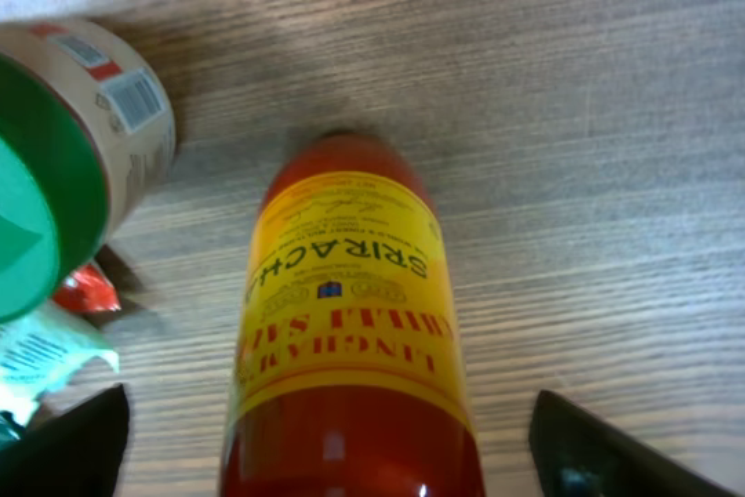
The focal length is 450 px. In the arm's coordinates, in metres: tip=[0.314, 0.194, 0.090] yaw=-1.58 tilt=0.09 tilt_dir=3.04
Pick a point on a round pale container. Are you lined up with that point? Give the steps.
Round pale container: at (35, 122)
Spot straight below the gripper: (333, 205)
Error right in the image ≈ -0.064 m
Error up in the image ≈ 0.052 m
Image right, in the arm's axes = (cos(yaw), sin(yaw)) = (cos(-1.58), sin(-1.58)) = (-0.009, -1.000)
Image up, in the arm's axes = (-sin(yaw), cos(yaw)) = (1.000, -0.009)
Move = error right × image right + error up × image up = -0.064 × (-0.009, -1.000) + 0.052 × (1.000, -0.009) = (0.053, 0.064) m
New position = tip + move = (0.314, 0.194) + (0.053, 0.064) = (0.367, 0.258) m
Length of the move = √(0.053² + 0.064²) = 0.083 m
Lined up (within 0.02 m)? 0.083 ≥ 0.02, so no
